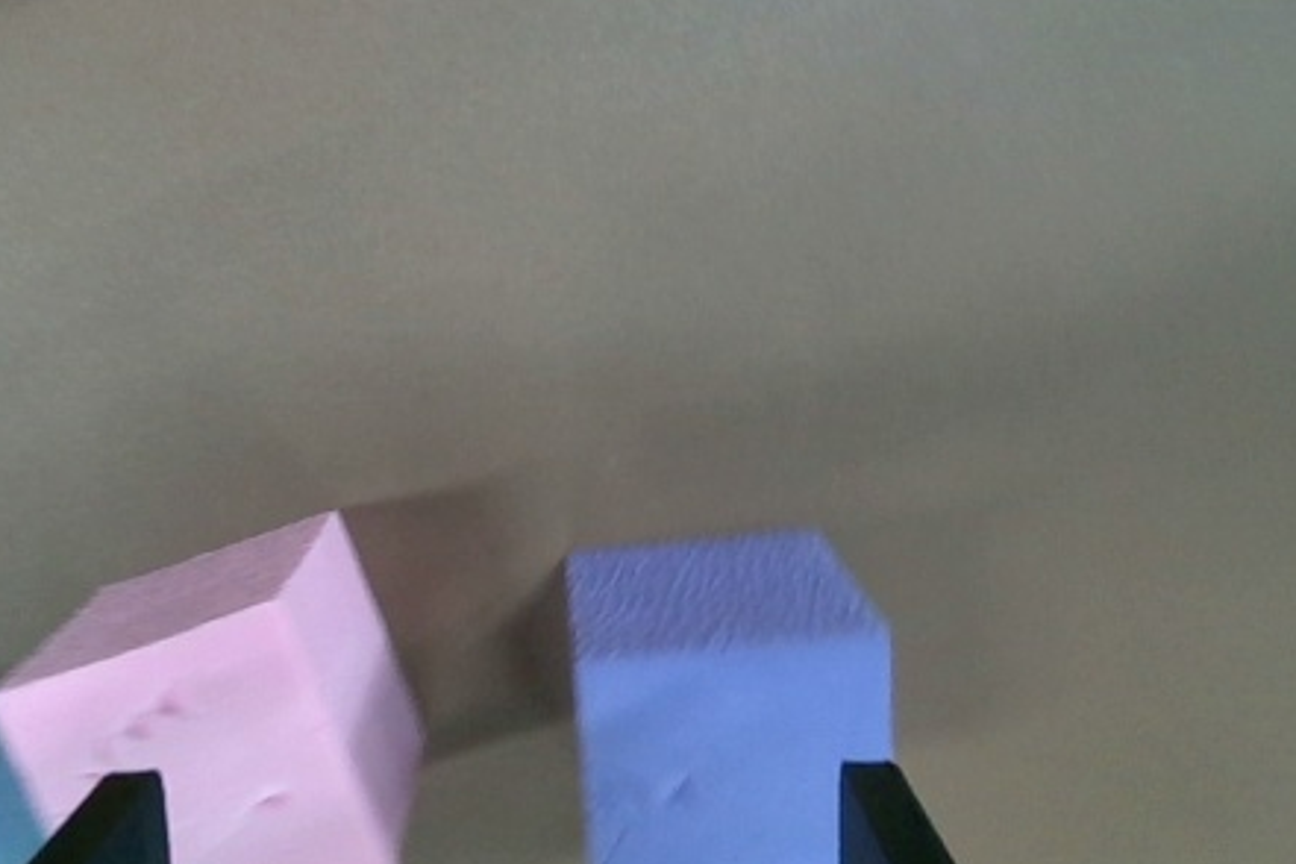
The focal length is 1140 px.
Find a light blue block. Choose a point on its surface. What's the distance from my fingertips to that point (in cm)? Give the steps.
Where the fingertips would meet: pixel (505, 786), depth ~ 16.4 cm
Light blue block: pixel (733, 659), depth ~ 21.9 cm
Forward = object depth - fingertip depth = 21.9 - 16.4 = 5.5 cm
Right of the fingertips ~ 4.0 cm
Down from the fingertips ~ -0.4 cm
Distance = sqrt(forward**2 + right**2 + down**2) = sqrt(5.5**2 + 4.0**2 + (-0.4)**2) = 6.8 cm
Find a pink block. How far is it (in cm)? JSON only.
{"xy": [236, 674], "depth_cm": 21.6}
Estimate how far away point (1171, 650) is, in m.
0.28
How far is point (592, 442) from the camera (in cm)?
26.9
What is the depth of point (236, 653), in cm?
21.6
